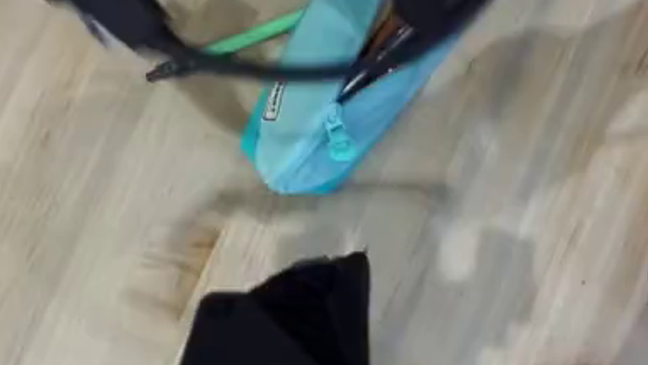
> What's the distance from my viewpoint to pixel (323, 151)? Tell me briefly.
Maybe 40.9 centimetres.
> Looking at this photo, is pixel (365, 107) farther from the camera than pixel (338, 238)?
nope
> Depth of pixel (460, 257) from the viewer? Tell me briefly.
That's 47.0 centimetres.
